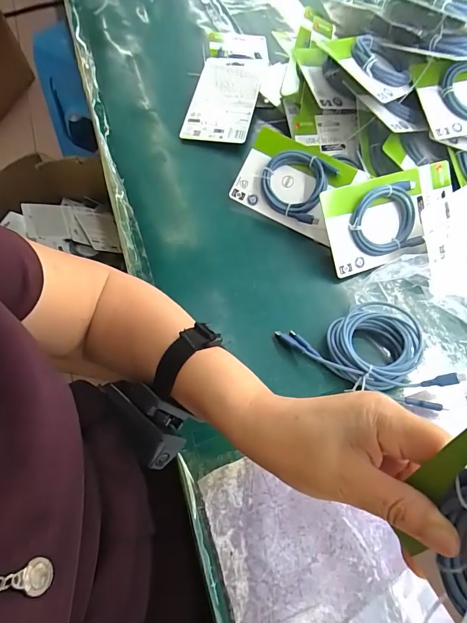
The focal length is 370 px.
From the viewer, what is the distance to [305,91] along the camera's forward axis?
52.3 centimetres

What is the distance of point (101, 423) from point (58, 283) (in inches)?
5.74

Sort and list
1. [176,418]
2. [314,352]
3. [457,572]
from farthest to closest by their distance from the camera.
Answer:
[314,352] > [176,418] > [457,572]

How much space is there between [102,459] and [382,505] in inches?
10.57

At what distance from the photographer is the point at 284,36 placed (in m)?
0.646

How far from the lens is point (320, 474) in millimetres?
185

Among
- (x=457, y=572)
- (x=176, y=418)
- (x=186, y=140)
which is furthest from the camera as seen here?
(x=186, y=140)

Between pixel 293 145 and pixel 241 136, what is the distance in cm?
11.9

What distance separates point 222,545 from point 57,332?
0.219 metres

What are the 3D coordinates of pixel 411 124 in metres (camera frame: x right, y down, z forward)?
(0.223, -0.229, 0.465)

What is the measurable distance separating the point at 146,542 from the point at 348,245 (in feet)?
1.218

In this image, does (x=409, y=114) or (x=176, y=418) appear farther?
(x=409, y=114)

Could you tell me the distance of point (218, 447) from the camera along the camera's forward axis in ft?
1.131

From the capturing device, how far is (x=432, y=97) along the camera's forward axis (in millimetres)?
451

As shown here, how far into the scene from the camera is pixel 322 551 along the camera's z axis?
29.5 cm

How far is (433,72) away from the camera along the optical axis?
0.448 meters

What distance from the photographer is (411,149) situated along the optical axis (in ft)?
1.512

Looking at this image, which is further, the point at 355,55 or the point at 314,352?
the point at 355,55

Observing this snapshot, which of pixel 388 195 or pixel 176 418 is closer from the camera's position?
pixel 176 418

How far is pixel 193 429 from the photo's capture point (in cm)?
35.2

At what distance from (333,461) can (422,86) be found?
1.543 feet

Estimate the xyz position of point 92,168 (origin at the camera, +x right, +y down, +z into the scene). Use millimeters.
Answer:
(-373, -377, 1051)

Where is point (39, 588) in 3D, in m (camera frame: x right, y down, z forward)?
(-0.105, 0.153, 0.203)
